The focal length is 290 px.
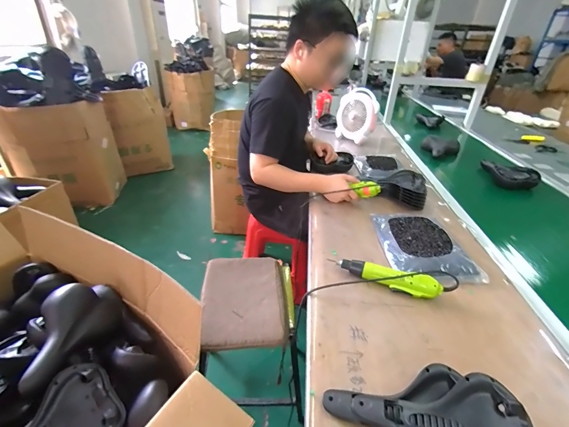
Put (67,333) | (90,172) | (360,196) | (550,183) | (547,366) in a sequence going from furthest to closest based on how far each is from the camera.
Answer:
(90,172) → (550,183) → (360,196) → (67,333) → (547,366)

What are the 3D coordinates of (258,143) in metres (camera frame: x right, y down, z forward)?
(-0.096, -0.261, 1.087)

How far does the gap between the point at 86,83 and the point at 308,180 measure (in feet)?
6.635

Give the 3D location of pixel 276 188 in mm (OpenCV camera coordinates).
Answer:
(-30, -94, 1113)

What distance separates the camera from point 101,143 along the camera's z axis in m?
2.058

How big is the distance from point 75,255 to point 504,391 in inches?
44.29

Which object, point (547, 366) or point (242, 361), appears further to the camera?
point (242, 361)

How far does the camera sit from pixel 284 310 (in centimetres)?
88.1

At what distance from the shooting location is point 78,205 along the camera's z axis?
2.186 metres

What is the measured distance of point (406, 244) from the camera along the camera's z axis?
80.7cm

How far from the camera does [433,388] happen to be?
47.3cm

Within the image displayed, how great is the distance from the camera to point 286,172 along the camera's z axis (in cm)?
108.0

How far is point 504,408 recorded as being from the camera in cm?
43.5

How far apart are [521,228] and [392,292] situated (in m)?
1.625

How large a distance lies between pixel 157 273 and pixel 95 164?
1758mm

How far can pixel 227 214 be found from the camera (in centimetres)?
202.8

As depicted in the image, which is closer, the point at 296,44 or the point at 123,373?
the point at 123,373

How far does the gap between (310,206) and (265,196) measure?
0.317m

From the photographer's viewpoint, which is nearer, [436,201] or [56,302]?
[56,302]

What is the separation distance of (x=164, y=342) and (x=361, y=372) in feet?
1.847

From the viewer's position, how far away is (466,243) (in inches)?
33.62

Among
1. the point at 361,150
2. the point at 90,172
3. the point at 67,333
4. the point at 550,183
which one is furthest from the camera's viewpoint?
the point at 90,172

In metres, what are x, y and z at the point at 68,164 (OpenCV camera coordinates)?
(-1.451, -0.327, 1.969)
